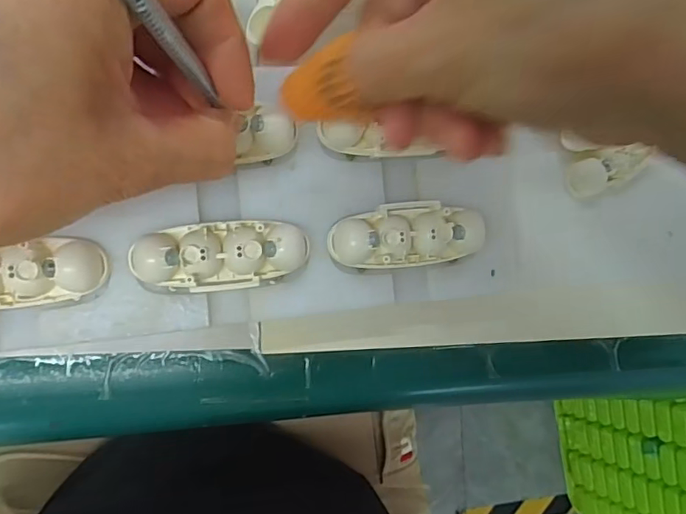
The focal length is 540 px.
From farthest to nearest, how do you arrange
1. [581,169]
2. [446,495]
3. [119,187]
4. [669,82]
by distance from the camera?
[446,495] → [581,169] → [119,187] → [669,82]

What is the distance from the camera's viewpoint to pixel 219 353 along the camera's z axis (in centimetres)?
22.7

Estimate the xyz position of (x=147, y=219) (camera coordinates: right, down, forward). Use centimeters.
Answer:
(-7.3, -1.4, 20.5)

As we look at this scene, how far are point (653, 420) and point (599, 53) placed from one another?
3.340 feet

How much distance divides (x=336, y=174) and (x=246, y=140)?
0.038 m

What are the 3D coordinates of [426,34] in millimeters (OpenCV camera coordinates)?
(20, -54, 129)

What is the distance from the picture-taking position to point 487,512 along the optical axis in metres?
1.122

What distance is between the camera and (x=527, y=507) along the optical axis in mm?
1142

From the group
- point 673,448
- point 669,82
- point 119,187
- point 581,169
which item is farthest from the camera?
point 673,448

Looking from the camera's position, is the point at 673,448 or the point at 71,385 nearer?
the point at 71,385

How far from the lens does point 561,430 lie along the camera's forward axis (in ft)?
3.716

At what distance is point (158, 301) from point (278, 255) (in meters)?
0.048

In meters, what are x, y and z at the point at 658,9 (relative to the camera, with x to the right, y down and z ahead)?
(0.062, -0.049, 0.103)

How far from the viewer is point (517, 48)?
0.389 feet

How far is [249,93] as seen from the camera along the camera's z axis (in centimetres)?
17.0

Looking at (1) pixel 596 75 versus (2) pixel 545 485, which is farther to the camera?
(2) pixel 545 485

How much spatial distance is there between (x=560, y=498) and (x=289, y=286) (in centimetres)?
118.4

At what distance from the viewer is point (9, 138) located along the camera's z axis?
115 mm

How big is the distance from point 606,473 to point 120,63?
1.176 m

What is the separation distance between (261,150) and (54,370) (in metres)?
0.120

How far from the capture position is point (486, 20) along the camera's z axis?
12.0cm

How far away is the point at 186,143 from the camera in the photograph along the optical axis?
153 millimetres

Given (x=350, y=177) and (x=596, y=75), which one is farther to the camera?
(x=350, y=177)
